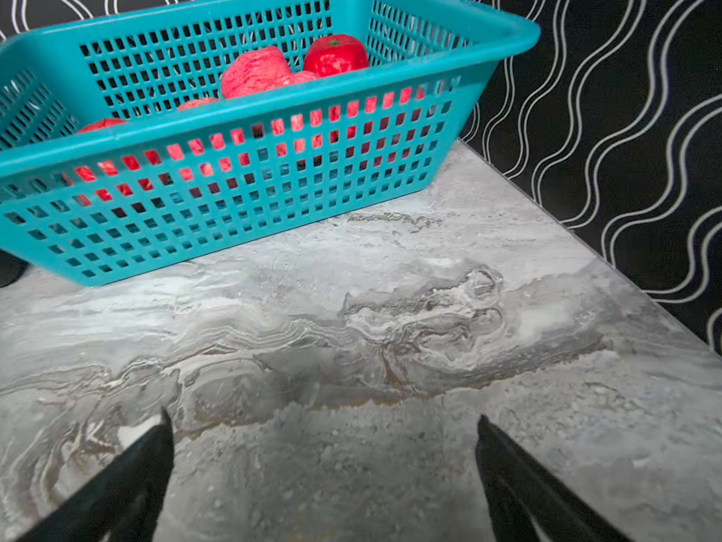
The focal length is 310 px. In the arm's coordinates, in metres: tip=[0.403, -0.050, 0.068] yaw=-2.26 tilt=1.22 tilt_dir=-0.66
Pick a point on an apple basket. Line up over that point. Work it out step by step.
Apple basket: pixel (233, 190)
Spot straight below the gripper: (337, 485)
Offset right in the picture ≈ -0.060 m
Offset up in the picture ≈ 0.136 m
Picture right, in the arm's axes = (cos(yaw), sin(yaw)) = (cos(-2.26), sin(-2.26)) = (-0.636, -0.772)
Picture up, in the arm's axes = (-sin(yaw), cos(yaw)) = (0.772, -0.636)
Move = offset right × picture right + offset up × picture up = -0.060 × (-0.636, -0.772) + 0.136 × (0.772, -0.636) = (0.143, -0.040) m
Goal = tip + move = (0.403, -0.050) + (0.143, -0.040) = (0.546, -0.090) m
Length of the move = √(0.143² + (-0.040)²) = 0.148 m
Lined up to begin with (within 0.02 m)? 0.148 ≥ 0.02, so no
